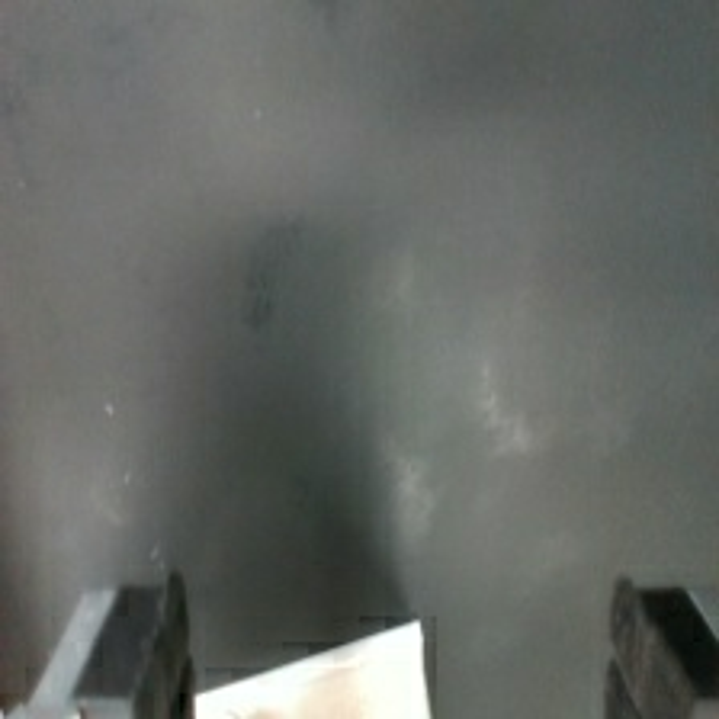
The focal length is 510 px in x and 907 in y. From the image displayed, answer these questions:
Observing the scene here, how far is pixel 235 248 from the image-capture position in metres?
0.119

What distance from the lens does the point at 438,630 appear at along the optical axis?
16.2cm

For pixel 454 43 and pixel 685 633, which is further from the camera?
pixel 454 43

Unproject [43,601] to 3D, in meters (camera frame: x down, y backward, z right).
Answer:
(0.039, -0.141, -0.089)

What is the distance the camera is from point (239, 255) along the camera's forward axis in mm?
120

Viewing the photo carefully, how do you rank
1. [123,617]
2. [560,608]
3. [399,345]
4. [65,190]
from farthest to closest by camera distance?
[560,608] → [399,345] → [65,190] → [123,617]

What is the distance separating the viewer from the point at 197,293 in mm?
121

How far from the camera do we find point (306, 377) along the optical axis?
13.1 cm

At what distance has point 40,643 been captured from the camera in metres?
0.145

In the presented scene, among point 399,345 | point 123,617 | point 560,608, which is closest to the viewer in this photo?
point 123,617

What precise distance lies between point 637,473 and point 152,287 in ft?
0.455

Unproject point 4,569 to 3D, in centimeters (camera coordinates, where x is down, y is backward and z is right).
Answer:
(3.3, -13.6, -9.7)

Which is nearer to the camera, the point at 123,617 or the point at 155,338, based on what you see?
the point at 123,617

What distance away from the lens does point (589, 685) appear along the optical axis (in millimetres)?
177

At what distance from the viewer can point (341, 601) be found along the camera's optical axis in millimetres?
153

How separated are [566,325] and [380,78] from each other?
0.063 metres

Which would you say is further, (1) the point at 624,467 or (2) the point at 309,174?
(1) the point at 624,467

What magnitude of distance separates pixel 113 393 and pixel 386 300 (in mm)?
69

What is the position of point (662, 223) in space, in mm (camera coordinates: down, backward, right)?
(-19, -130, 76)

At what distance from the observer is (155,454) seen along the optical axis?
132 mm

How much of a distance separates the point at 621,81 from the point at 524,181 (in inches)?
0.97

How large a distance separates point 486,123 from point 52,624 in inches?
5.49

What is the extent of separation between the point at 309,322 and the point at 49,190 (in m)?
0.059
